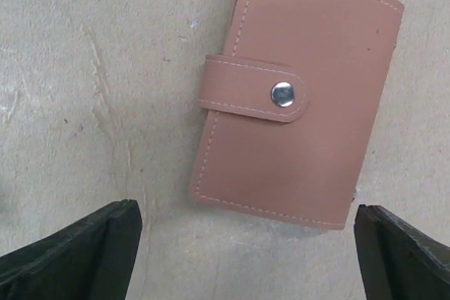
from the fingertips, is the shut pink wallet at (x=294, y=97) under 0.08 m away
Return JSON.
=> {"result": true}
